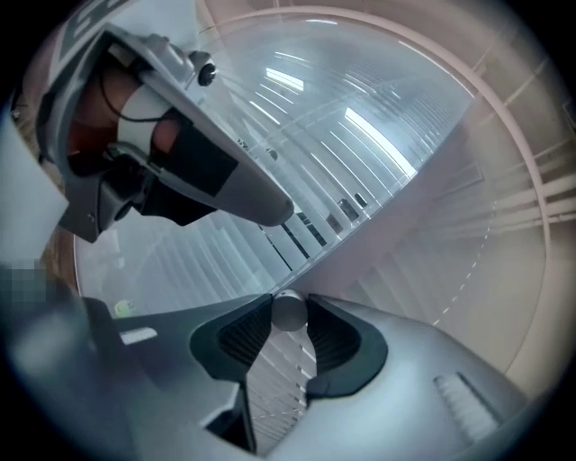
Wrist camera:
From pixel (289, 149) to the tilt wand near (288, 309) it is 19.4 cm.
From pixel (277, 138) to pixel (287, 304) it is 21.5 cm.
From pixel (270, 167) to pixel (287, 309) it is 17.2 cm.
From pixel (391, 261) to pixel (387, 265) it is 0.7 cm.
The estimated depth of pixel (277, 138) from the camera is 18.5 cm.
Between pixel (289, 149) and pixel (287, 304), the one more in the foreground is pixel (287, 304).
